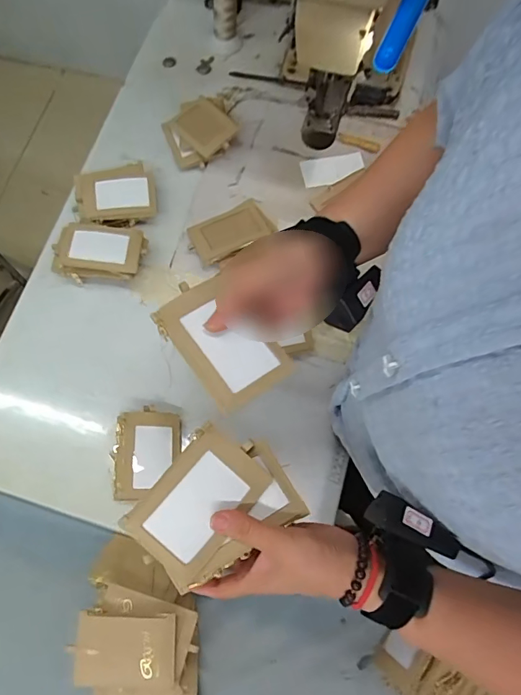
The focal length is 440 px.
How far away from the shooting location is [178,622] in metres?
0.442

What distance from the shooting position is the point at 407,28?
1.458ft

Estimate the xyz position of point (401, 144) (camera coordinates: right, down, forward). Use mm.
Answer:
(124, -181, 446)

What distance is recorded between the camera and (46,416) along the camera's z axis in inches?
22.17

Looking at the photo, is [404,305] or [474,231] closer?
[474,231]

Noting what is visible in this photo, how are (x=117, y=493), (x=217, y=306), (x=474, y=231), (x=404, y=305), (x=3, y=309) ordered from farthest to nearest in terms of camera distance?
1. (x=3, y=309)
2. (x=117, y=493)
3. (x=217, y=306)
4. (x=404, y=305)
5. (x=474, y=231)

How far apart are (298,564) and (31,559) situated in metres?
0.437

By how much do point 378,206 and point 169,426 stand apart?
34.5 cm

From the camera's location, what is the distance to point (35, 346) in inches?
23.62

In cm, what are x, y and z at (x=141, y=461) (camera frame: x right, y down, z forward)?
(-15.4, 14.8, 52.0)

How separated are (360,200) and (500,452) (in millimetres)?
254

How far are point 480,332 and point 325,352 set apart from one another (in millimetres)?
373

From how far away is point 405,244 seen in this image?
307 millimetres

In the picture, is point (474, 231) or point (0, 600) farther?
point (0, 600)

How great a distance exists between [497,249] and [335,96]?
1.393ft

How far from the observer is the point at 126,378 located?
603mm

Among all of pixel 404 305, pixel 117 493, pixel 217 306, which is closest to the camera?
pixel 404 305

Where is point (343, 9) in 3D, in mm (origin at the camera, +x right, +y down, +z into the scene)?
(67, -293, 436)

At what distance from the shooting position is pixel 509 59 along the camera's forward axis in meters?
0.278

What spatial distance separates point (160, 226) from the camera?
0.680 m

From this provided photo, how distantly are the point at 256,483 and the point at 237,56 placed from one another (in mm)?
779

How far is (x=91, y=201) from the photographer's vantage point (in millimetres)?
646

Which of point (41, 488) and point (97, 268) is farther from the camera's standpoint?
point (97, 268)
